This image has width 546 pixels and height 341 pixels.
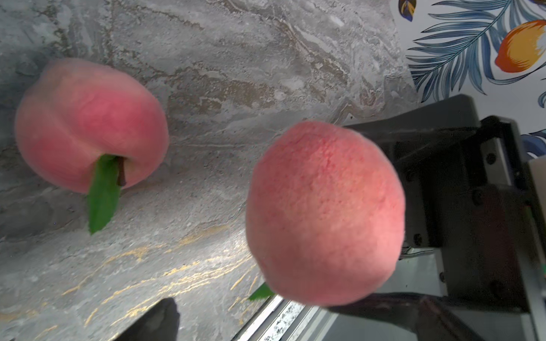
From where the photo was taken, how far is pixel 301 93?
0.326 meters

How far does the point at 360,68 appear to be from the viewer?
0.409 meters

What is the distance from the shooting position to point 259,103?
0.289m

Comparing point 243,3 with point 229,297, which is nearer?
point 229,297

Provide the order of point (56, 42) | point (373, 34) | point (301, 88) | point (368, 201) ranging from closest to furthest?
point (368, 201)
point (56, 42)
point (301, 88)
point (373, 34)

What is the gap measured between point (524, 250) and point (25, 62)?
312 mm

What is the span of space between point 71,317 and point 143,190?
3.57 inches

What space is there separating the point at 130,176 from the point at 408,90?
52.6cm

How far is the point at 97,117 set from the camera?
14.5cm

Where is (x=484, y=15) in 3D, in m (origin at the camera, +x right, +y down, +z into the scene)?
(0.407, -0.281, 0.440)

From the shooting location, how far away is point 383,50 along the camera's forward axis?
0.458 m

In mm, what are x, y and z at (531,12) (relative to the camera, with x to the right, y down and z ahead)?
(454, -261, 392)

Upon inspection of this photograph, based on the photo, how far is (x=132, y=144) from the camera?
151 mm

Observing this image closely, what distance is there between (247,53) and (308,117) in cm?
10.5

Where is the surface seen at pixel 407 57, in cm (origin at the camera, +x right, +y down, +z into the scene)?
(32.5, -25.6, 57.1)

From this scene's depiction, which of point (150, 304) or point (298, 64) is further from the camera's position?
point (298, 64)

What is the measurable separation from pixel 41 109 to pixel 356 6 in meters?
0.453

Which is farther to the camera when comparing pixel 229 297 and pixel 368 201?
pixel 229 297

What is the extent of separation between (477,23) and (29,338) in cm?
72.4

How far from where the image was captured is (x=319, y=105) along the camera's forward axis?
343mm

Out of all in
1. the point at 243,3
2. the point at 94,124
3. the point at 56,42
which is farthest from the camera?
the point at 243,3

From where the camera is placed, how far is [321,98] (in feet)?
1.139

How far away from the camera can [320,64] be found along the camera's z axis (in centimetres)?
35.5
